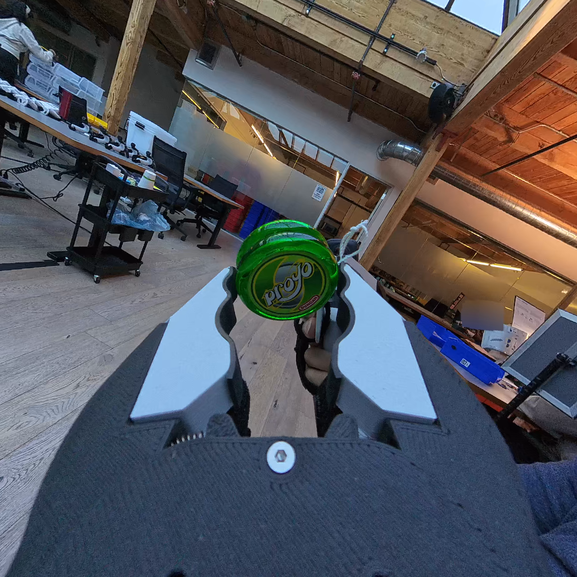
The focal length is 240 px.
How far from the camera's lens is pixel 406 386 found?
68mm

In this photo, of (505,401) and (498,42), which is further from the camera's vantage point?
(498,42)

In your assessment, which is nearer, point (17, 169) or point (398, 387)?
point (398, 387)

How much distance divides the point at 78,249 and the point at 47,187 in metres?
1.734

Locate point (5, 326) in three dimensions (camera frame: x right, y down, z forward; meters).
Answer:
(-1.183, 0.160, 1.011)

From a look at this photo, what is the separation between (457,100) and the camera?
3.069 meters

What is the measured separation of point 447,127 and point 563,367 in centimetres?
346.2

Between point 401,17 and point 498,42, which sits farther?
point 401,17

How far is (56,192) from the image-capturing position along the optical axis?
8.591 feet

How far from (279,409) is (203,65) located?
640.5 centimetres

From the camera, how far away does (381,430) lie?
6.3 centimetres

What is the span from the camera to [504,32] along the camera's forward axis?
2801mm

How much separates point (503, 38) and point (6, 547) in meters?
4.991

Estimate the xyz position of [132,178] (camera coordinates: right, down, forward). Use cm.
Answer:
(-95.9, -67.6, 149.0)

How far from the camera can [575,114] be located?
9.035ft

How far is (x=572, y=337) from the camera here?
34.10 inches

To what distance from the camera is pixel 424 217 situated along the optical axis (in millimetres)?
4798

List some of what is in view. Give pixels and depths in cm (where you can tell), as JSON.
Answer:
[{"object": "translucent green yoyo", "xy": [285, 270], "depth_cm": 12.9}, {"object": "person", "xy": [15, 40], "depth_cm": 270.5}, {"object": "black wheeled cart", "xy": [106, 218]}]
